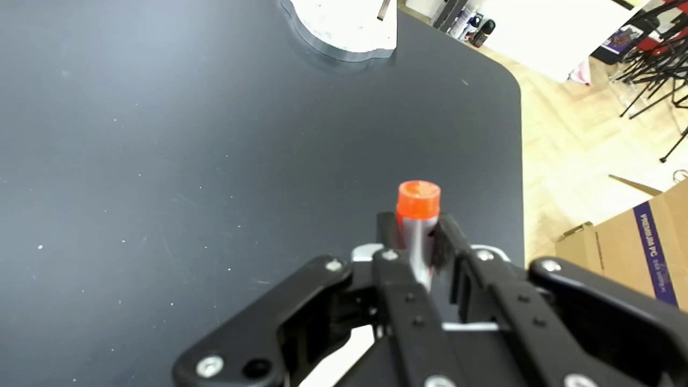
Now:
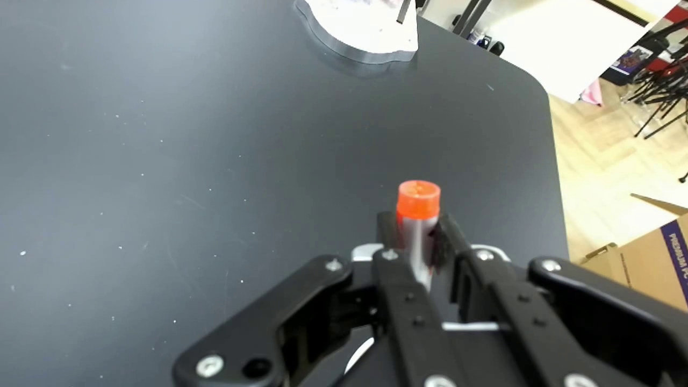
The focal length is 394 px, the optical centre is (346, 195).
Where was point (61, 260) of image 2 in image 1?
[72, 253]
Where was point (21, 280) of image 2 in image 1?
[40, 270]
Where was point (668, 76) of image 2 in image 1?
[658, 55]
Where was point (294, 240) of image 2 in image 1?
[275, 232]
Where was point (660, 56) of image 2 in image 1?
[650, 35]
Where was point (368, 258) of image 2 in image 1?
on the gripper
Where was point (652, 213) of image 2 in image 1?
[627, 193]
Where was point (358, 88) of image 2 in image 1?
[338, 87]
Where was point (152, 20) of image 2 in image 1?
[143, 22]
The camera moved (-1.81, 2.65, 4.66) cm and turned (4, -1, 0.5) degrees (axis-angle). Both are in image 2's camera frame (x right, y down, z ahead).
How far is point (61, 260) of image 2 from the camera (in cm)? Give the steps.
Match in image 1: (72, 253)
Lens distortion: small
With the camera's turn undone = (72, 253) rotated by (-4, 1, -0.5) degrees = (79, 283)
Disparity in y = 283 - 260 = 23 px
Pixels from centre = 283 - 195 = 88 px
Depth = (focal length * move down - pixels from centre * move ahead) / disparity = (394 * 2.65 - 88 * 4.66) / 23 = (1044.1 - 410.08) / 23 = 634.02 / 23 = 27.6 cm
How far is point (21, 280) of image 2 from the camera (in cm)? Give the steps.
Match in image 1: (40, 270)
Lens distortion: small
With the camera's turn undone = (40, 270) rotated by (-4, 1, -0.5) degrees = (47, 300)
Disparity in x = 47 - 21 = 26 px
Pixels from centre = 47 - 346 = -299 px
Depth = (focal length * move right - pixels from centre * move ahead) / disparity = (394 * (-1.81) - (-299) * 4.66) / 26 = (-713.14 - (-1393.34)) / 26 = 680.2 / 26 = 26.2 cm
